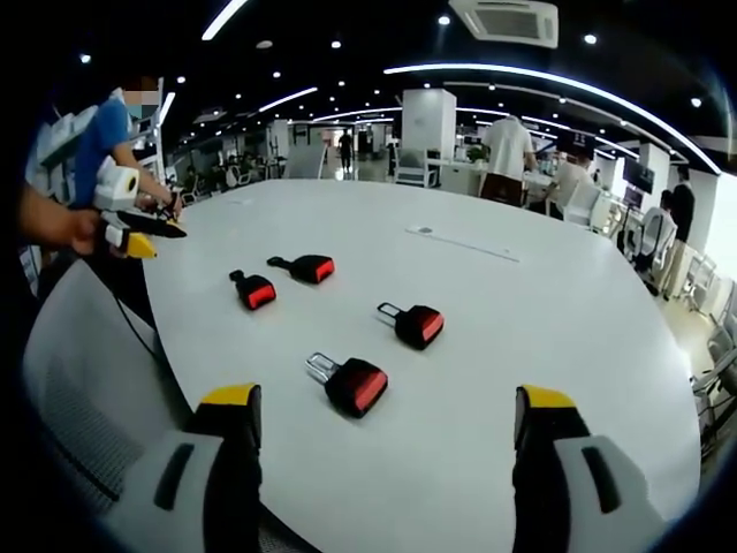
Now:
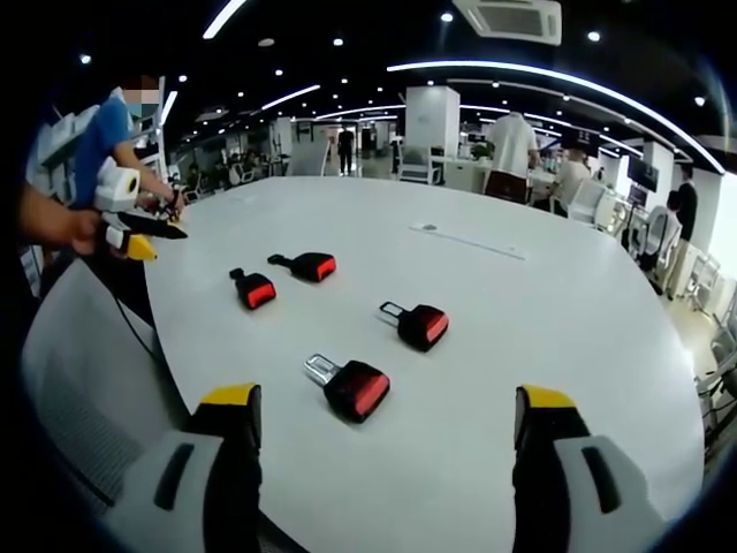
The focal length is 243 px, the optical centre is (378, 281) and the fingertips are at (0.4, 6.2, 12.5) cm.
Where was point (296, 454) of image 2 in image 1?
[297, 450]
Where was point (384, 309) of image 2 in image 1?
[381, 309]
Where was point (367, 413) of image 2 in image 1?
[367, 408]
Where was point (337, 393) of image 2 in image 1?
[338, 390]
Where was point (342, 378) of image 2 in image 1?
[342, 375]
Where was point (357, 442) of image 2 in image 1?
[356, 440]
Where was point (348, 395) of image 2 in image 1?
[347, 392]
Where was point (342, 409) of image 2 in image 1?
[342, 405]
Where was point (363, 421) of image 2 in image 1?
[362, 416]
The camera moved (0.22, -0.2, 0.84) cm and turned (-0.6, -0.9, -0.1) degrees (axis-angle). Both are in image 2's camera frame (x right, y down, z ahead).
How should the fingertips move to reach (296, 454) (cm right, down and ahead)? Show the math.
Match in image 1: (297, 450)
Lens distortion: too large to triangulate
Estimated depth ≈ 16.1 cm
Right of the camera ≈ -7.0 cm
Down from the camera ≈ 14.8 cm
Offset = (right, down, depth) - fingertips = (-7.0, 14.8, 16.1) - (0.4, 6.2, 12.5) = (-7.4, 8.6, 3.6) cm
Between the fingers? no
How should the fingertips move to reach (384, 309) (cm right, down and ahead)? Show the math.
Match in image 1: (381, 309)
Lens distortion: small
Without the rotation = (381, 309) rotated by (0.6, 0.9, 0.1) degrees = (385, 306)
Disparity in y = 306 - 309 = -3 px, too small to triangulate
Estimated depth ≈ 31.9 cm
Right of the camera = (x - centre x) · depth / focal length = (384 - 378) · 31.9 / 243 = 0.8 cm
Down from the camera = (y - centre y) · depth / focal length = (309 - 281) · 31.9 / 243 = 3.7 cm
Offset = (right, down, depth) - fingertips = (0.8, 3.7, 31.9) - (0.4, 6.2, 12.5) = (0.4, -2.5, 19.4) cm
Between the fingers? no
